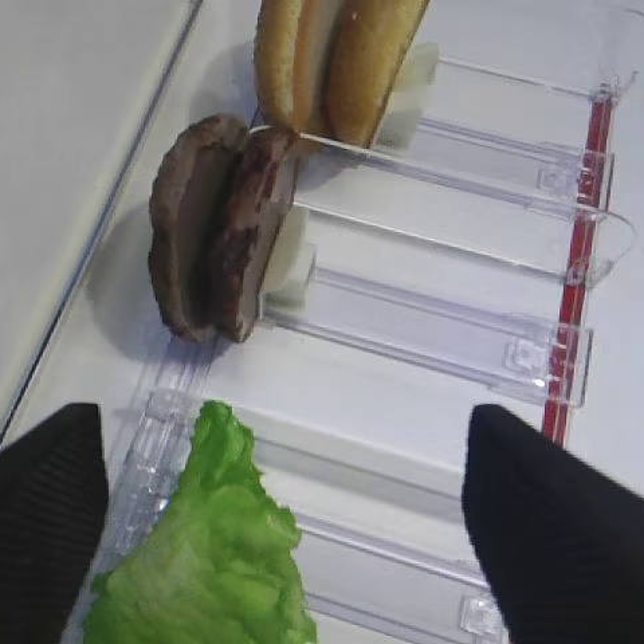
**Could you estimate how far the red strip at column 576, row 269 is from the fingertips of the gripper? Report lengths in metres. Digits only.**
0.248

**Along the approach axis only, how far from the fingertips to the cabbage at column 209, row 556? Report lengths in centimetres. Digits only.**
5.6

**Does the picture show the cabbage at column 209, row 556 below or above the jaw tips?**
below

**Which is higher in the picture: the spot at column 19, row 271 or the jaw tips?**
the spot at column 19, row 271

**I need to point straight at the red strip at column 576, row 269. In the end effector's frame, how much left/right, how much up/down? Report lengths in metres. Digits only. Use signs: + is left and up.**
-0.142, -0.036

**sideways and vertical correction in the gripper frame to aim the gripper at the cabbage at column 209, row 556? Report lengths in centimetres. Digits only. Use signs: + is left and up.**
+2.4, -8.0

